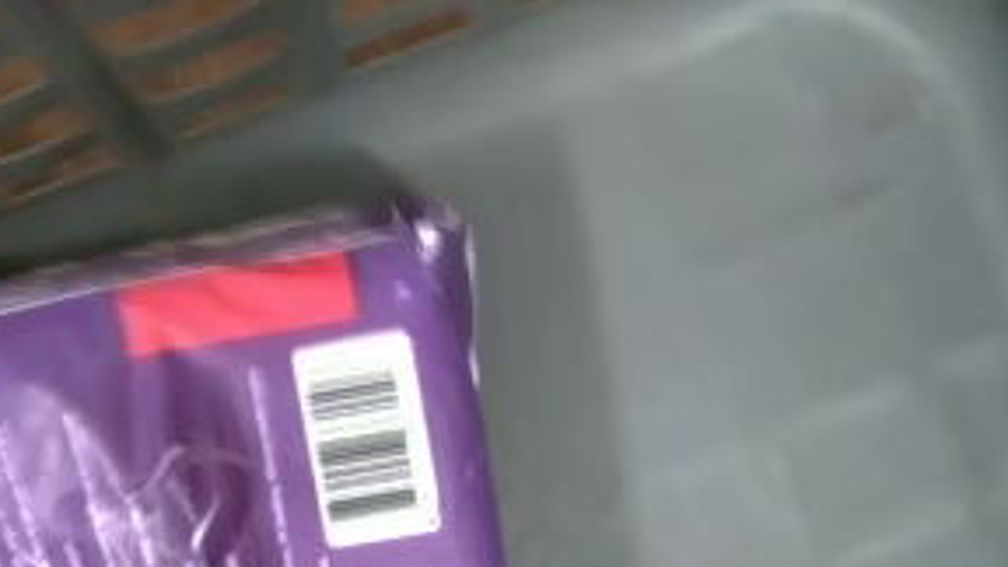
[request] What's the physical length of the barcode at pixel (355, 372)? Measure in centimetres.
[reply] 3.2 centimetres
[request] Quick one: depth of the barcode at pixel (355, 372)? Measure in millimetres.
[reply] 183 millimetres
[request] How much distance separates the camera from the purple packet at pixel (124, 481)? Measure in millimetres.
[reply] 182 millimetres
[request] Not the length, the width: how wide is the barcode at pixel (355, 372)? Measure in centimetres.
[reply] 1.9 centimetres
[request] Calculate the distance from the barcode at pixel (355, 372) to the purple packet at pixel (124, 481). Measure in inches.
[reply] 1.6 inches
